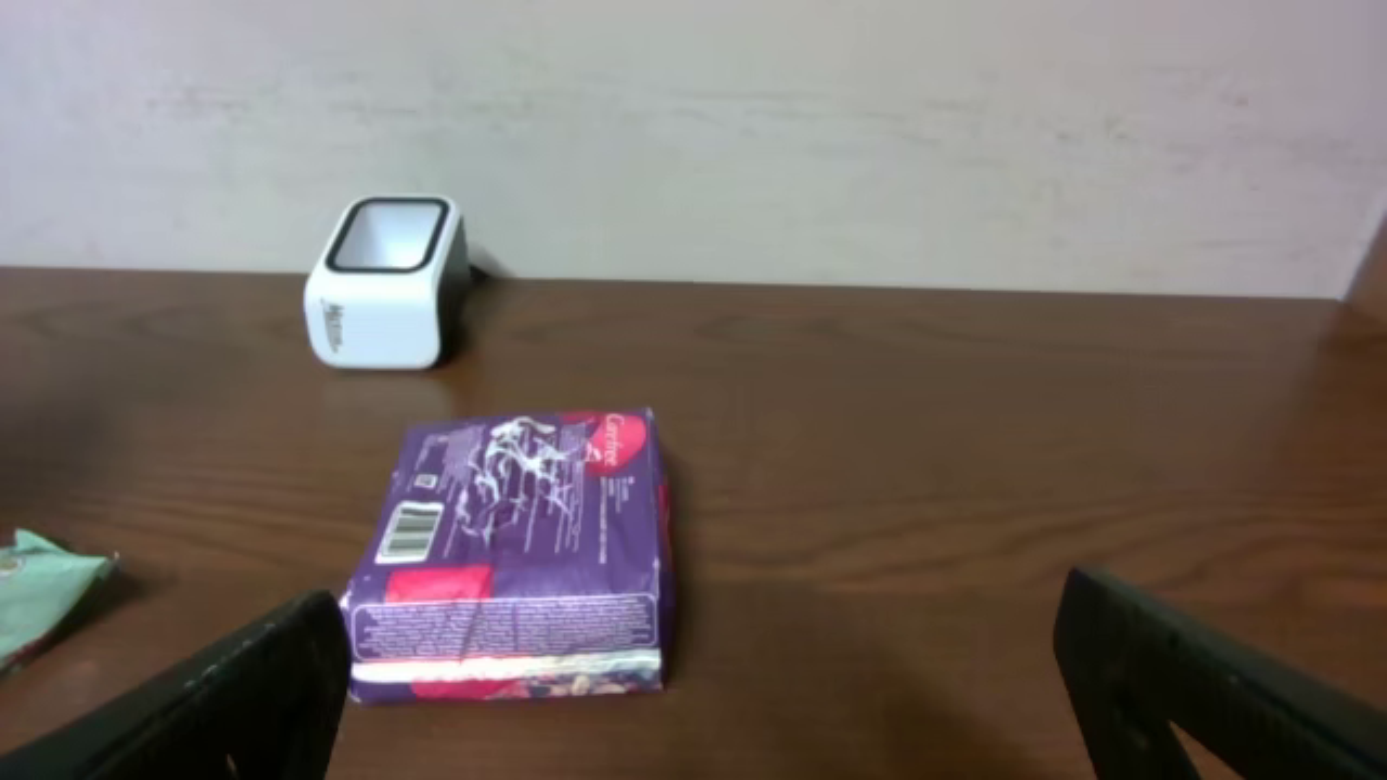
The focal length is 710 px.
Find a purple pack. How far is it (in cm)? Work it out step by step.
Pixel: (508, 599)
Edges: (363, 562), (668, 550)
Span in the image = sqrt((668 - 363)^2 + (562 - 550)^2) = 305 px
Real span: about 11.0 cm
Distance from the camera = focal length * real span / span in the image = 710 * 11.0 / 305 = 25.6 cm
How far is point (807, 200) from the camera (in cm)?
56.6
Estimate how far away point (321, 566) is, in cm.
32.6
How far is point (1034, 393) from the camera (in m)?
0.457
